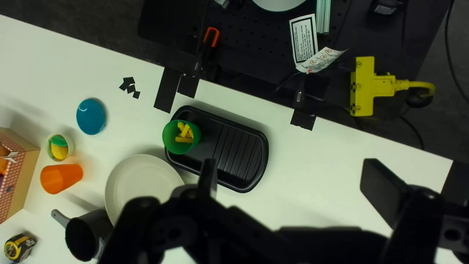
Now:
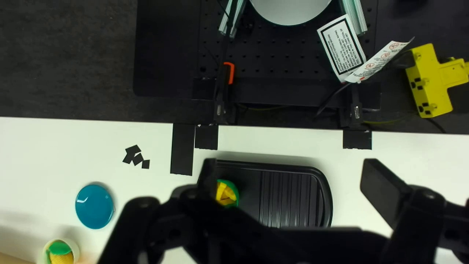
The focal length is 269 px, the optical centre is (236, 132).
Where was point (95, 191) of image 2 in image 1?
[93, 105]
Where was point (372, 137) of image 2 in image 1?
[315, 121]
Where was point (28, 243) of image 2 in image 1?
[36, 131]
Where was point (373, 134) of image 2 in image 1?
[316, 119]
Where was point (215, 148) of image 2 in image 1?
[192, 96]
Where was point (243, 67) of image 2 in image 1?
[227, 36]
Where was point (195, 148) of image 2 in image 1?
[177, 92]
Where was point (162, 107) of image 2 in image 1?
[176, 51]
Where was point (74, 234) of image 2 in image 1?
[72, 134]
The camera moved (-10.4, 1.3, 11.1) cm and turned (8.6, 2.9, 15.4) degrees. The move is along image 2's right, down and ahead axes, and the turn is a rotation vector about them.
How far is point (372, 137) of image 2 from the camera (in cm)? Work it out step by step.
Same point in image 1: (315, 121)
Lens distortion: small
Corrected for the turn = (315, 121) rotated by (-8.6, -2.9, -15.4) degrees = (300, 142)
Parallax in x = 300 − 372 = -72 px
Pixels from centre = 300 − 236 = 64 px
Depth = (focal length × move right − pixels from centre × move ahead) / parallax = (269 × (-10.4) − 64 × 11.1) / (-72) = (-2797.6 − 710.4) / (-72) = -3508 / (-72) = 48.7 cm
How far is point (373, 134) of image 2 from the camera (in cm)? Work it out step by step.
Same point in image 1: (316, 119)
Lens distortion: small
Corrected for the turn = (316, 119) rotated by (-8.6, -2.9, -15.4) degrees = (301, 140)
Parallax in x = 301 − 373 = -72 px
Pixels from centre = 301 − 236 = 65 px
Depth = (focal length × move right − pixels from centre × move ahead) / parallax = (269 × (-10.4) − 65 × 11.1) / (-72) = (-2797.6 − 721.5) / (-72) = -3519.1 / (-72) = 48.9 cm
